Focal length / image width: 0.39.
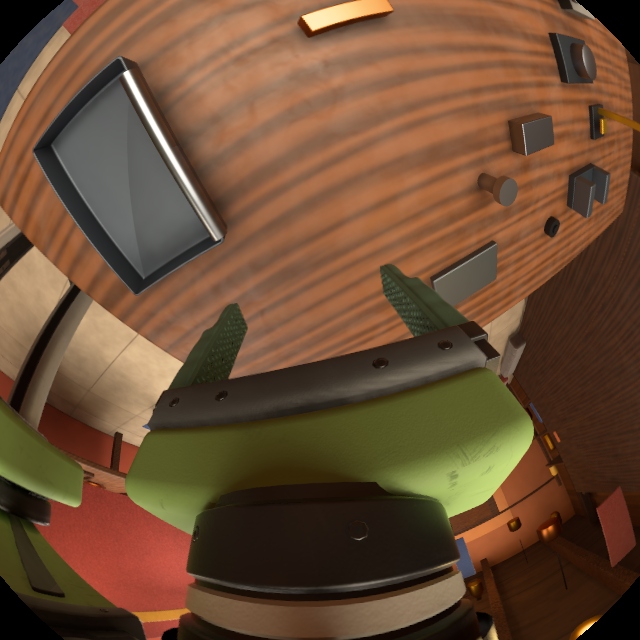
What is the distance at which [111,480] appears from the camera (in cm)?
109.7

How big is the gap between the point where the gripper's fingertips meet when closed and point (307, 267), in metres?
0.125

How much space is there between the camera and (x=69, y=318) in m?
0.504

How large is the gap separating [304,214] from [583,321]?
219.8cm

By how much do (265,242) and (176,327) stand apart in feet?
0.593

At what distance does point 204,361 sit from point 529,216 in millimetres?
524

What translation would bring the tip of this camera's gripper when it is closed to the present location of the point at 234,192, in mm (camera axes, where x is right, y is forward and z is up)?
(-79, 31, 112)

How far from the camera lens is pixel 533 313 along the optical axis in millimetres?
1814

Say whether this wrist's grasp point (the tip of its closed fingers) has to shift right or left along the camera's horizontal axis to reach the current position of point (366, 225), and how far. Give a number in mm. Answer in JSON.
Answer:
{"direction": "right", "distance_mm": 63}

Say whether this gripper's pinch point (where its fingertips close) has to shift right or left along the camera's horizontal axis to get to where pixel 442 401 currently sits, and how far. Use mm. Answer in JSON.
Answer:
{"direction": "right", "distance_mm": 35}

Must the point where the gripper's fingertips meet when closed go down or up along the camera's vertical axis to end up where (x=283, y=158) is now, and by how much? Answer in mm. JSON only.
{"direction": "up", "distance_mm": 141}

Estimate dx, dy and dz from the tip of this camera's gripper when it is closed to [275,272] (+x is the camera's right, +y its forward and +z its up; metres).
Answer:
(-0.047, 0.109, 0.041)

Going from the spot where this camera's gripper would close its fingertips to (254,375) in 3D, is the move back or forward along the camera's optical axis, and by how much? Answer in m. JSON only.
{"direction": "back", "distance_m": 0.107}

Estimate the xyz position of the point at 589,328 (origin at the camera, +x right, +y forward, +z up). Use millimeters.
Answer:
(2023, 1049, -64)

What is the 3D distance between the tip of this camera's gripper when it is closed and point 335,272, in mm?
140

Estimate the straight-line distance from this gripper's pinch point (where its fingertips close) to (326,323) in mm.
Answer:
193

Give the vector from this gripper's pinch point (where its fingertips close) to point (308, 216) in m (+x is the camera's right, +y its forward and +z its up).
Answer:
(-0.005, 0.069, 0.097)

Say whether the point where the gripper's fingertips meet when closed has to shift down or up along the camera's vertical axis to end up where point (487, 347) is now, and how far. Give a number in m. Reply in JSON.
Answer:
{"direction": "down", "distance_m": 0.027}

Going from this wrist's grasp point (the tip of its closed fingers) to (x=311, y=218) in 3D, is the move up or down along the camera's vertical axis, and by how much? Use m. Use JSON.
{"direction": "up", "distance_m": 0.095}

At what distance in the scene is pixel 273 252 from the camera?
0.275m
